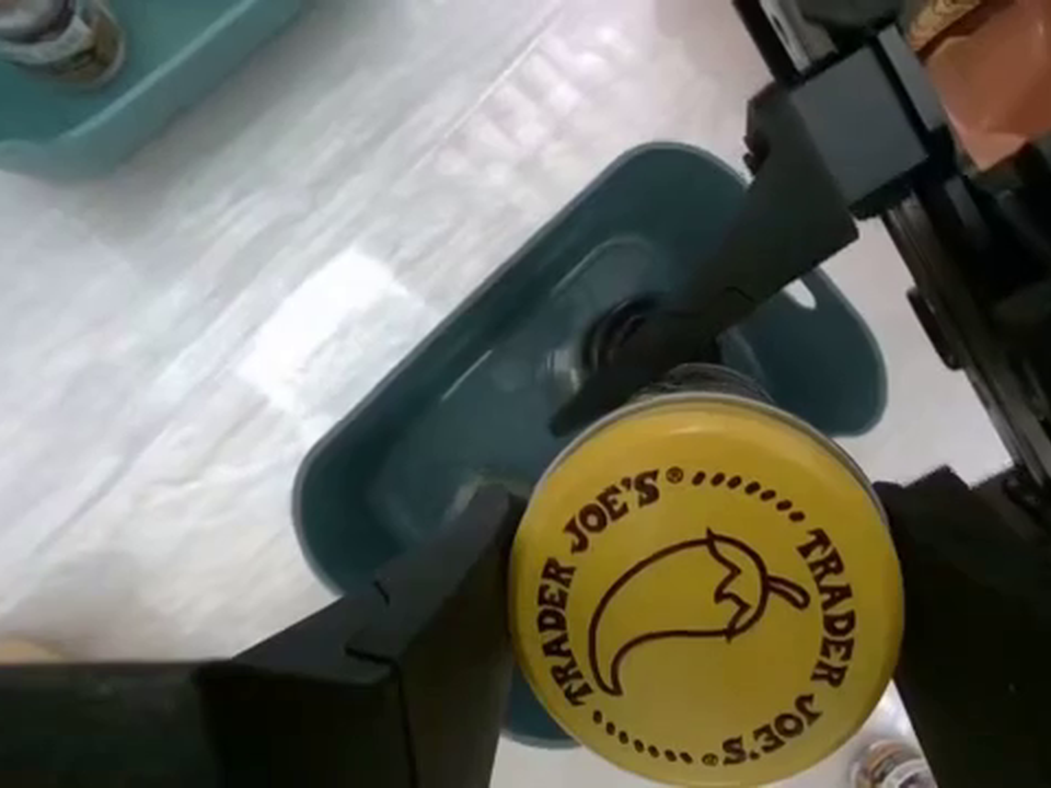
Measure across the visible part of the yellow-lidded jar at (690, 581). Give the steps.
True span ≈ 4.7 cm
Edge pixels: (539, 482), (877, 704)
Span in the image = √((877 - 539)² + (704 - 482)²) = 404 px
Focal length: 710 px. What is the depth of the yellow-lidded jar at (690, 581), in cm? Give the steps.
Distance from the camera = focal length · true span / span in the image = 710 · 4.7 / 404 = 8.3 cm
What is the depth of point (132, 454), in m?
0.282
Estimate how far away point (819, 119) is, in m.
0.117
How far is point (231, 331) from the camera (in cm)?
29.1
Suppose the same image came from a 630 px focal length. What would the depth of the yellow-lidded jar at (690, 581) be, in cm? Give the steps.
Distance from the camera = focal length · true span / span in the image = 630 · 4.7 / 404 = 7.3 cm
